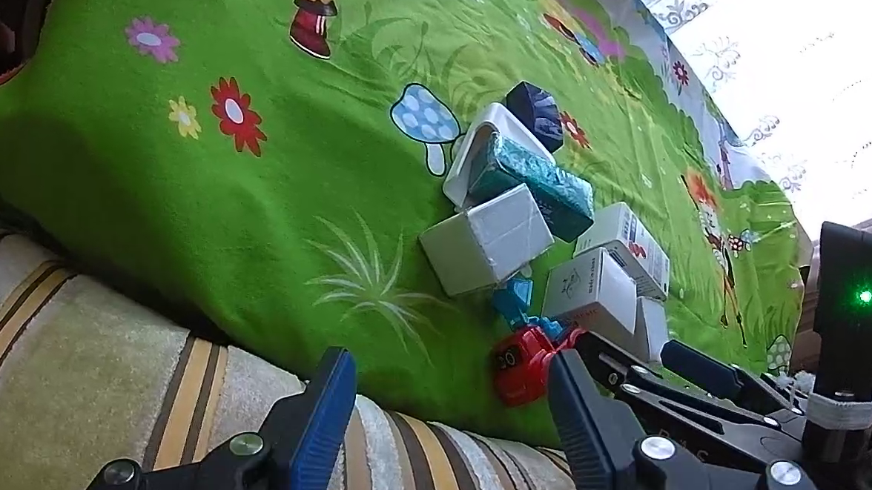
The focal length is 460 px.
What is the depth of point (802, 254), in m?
0.563
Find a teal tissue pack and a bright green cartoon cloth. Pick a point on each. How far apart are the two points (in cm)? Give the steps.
Teal tissue pack: pixel (503, 164), depth ~ 23.4 cm
Bright green cartoon cloth: pixel (273, 44), depth ~ 20.5 cm
Offset across the image ~ 13.2 cm
Depth offset = 23.4 - 20.5 = 2.9 cm
Straight-line distance = sqrt(offset across the image**2 + depth offset**2) = sqrt(13.2**2 + 2.9**2) = 13.5 cm
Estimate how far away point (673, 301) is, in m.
0.392
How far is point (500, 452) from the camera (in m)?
0.187
